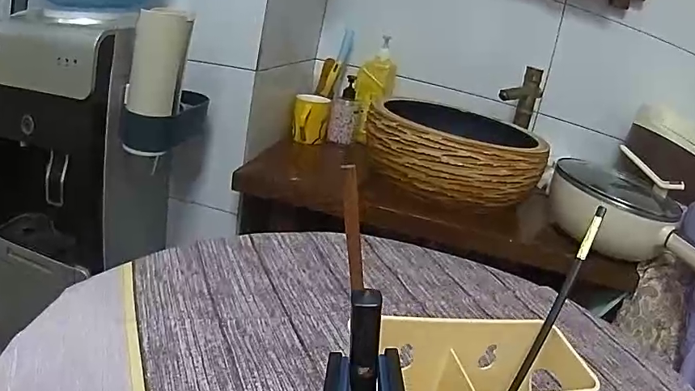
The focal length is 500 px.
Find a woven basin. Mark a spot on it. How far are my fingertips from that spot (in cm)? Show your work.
Where the fingertips would meet: pixel (361, 367), depth ≈ 13.1 cm
Woven basin: pixel (443, 152), depth ≈ 84.4 cm
Forward = object depth - fingertip depth = 84.4 - 13.1 = 71.3 cm
Right of the fingertips ≈ 14.0 cm
Down from the fingertips ≈ -18.3 cm
Straight-line distance = √(forward² + right² + down²) = √(71.3² + 14.0² + (-18.3)²) = 74.9 cm
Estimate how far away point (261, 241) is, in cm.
65.4
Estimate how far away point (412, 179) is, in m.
0.902
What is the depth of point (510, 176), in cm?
87.3
